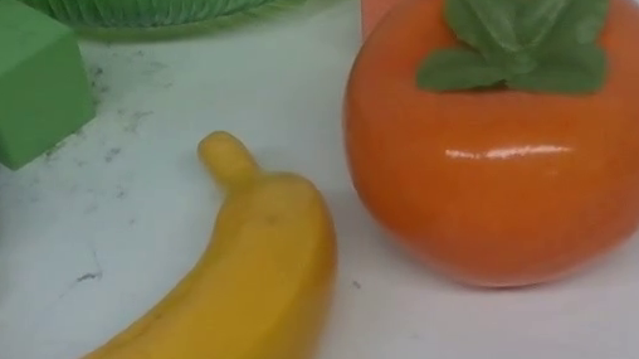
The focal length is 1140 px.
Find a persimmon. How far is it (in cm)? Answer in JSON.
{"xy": [516, 86], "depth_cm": 26.2}
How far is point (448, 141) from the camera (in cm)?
26.0
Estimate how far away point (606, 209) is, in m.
0.259
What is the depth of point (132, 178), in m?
0.351
